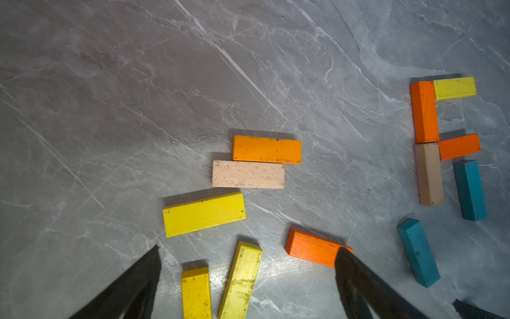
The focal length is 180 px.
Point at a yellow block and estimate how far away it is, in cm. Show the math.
Position in the image: (197, 215)
Opposite edges: (164, 222), (244, 205)
Size in the image = √((244 - 164)² + (222 - 205)²) = 82 px
Actual size ≈ 8.7 cm
Depth = focal length · actual size / size in the image = 180 · 8.7 / 82 = 19.1 cm
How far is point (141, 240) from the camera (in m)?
0.20
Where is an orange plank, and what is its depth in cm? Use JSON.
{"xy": [309, 247], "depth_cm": 22.3}
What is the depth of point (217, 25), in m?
0.23
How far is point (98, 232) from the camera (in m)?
0.19
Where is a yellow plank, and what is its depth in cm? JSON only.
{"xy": [194, 278], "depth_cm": 19.4}
